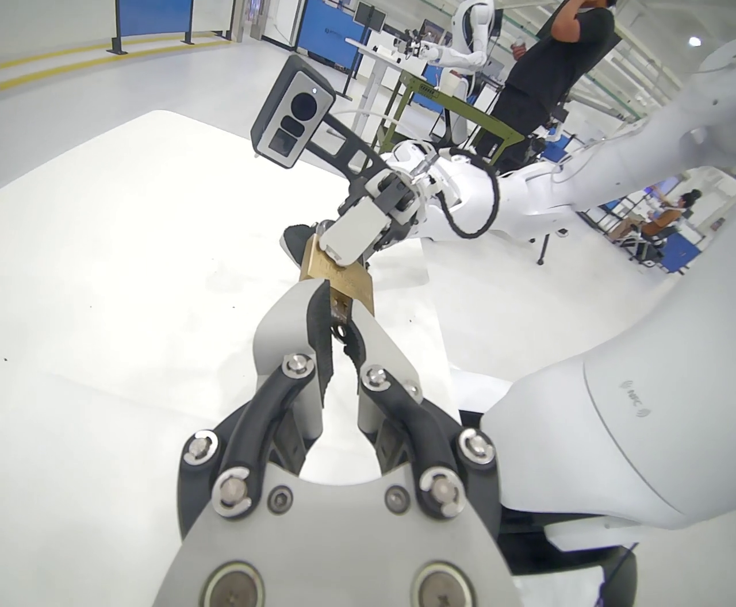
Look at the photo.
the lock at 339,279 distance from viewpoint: 13.7 centimetres.
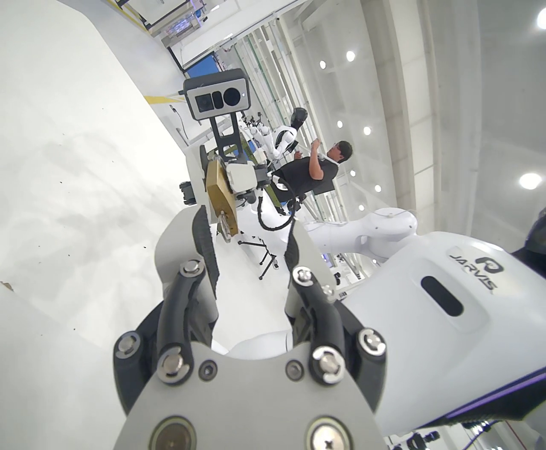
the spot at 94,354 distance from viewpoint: 16.3 centimetres.
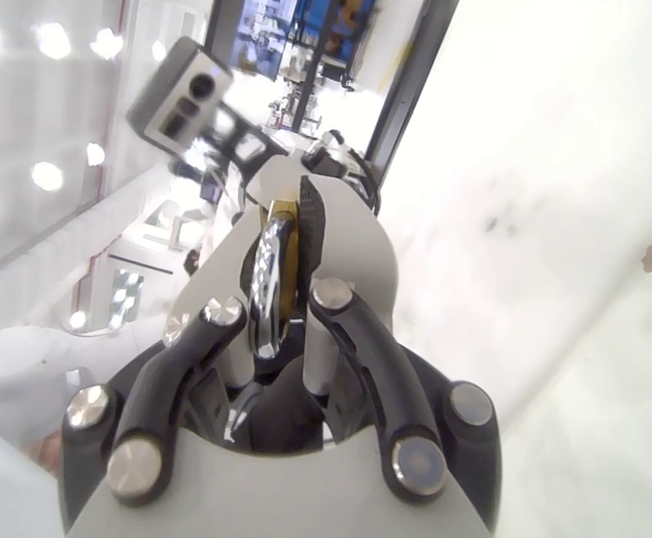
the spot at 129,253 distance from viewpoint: 549.0 centimetres.
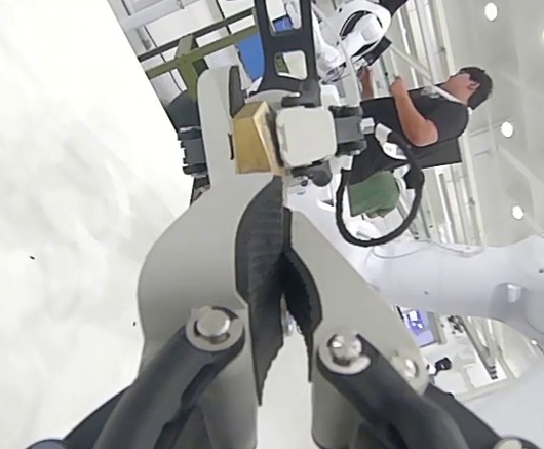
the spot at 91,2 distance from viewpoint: 56.6 centimetres.
